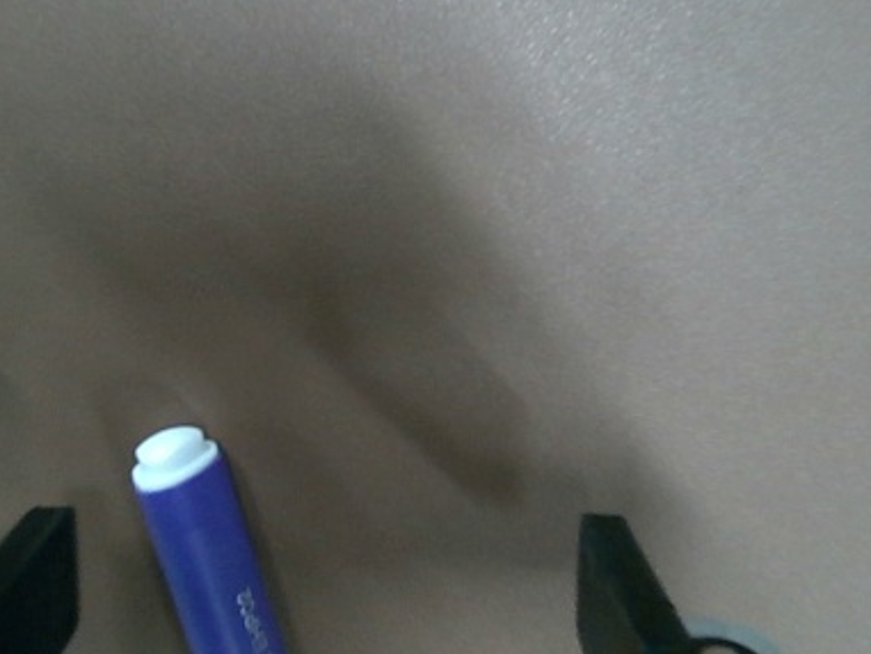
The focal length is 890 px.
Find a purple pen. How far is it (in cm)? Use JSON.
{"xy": [181, 472], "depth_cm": 15.0}
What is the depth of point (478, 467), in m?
0.160
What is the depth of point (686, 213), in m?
0.152
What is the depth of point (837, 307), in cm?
15.5
